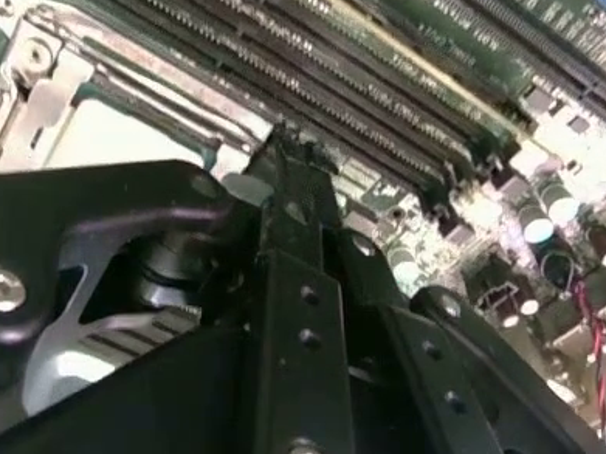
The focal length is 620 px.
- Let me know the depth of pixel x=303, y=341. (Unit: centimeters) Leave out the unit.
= 8.5
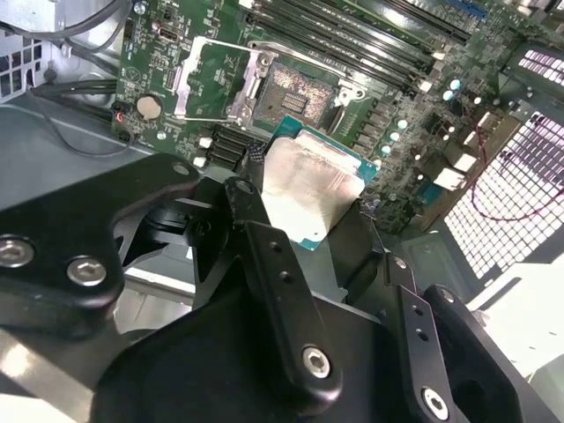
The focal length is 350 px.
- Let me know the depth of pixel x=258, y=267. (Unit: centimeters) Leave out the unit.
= 7.8
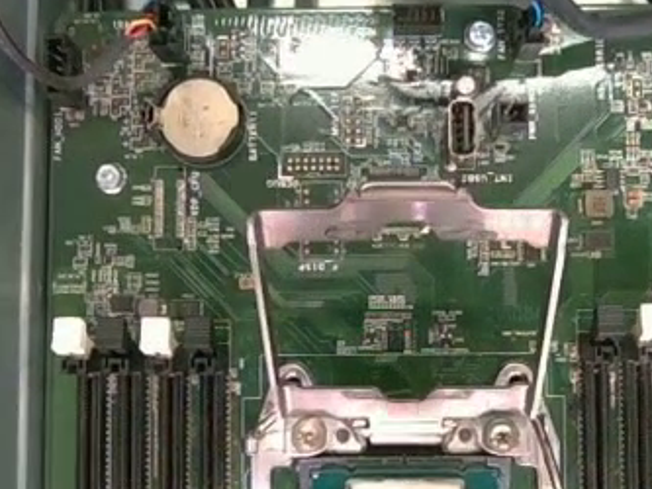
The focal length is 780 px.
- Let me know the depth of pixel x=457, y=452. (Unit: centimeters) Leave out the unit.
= 18.5
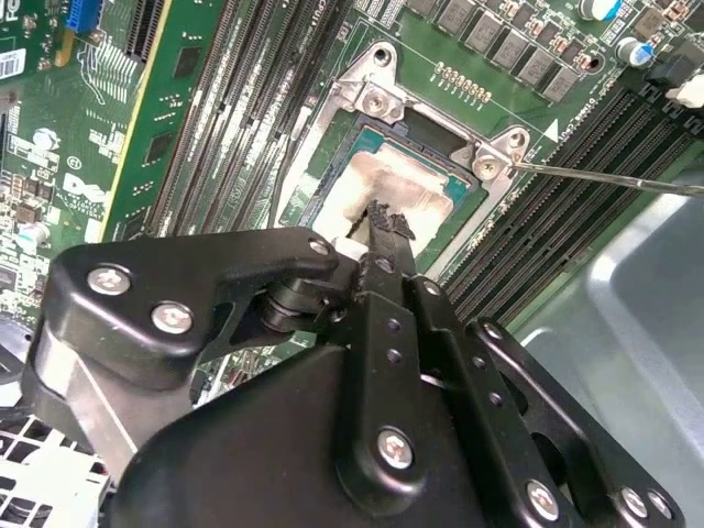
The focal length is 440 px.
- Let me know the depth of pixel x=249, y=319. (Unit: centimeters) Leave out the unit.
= 10.8
